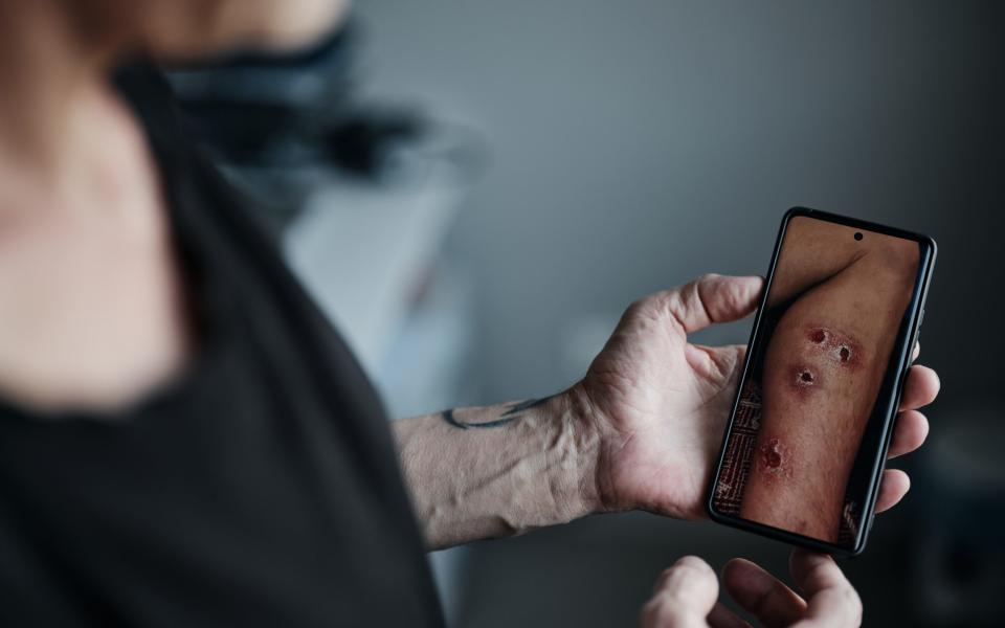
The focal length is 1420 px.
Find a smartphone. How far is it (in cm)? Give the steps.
Position in the image: (823, 380)
Endpoints: (782, 540), (864, 223)
Apparent size = √((864 - 782)² + (540 - 223)²) = 327 px
Actual size ≈ 15.2 cm
Distance from the camera = focal length × actual size / apparent size = 1420 × 15.2 / 327 = 66.0 cm
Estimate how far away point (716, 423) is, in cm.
67.7
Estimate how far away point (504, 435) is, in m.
0.698
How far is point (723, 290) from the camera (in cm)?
67.4
